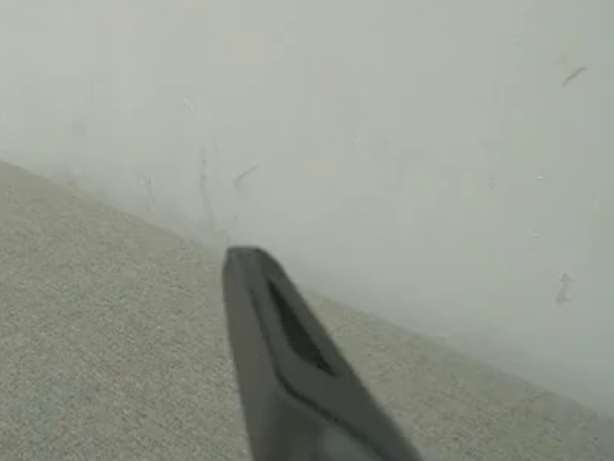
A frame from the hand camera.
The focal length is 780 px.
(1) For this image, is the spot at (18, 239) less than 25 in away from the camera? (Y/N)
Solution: Y
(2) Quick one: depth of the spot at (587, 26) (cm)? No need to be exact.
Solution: The spot at (587, 26) sits about 47 cm away.
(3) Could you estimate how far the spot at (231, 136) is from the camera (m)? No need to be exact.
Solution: Roughly 0.62 m from the viewpoint.
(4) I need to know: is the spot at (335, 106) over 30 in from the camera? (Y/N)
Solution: N
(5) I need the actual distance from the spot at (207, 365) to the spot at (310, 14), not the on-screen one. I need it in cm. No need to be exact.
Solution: Roughly 28 cm.
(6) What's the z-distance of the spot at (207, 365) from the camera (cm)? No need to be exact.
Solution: Depth: 37 cm.
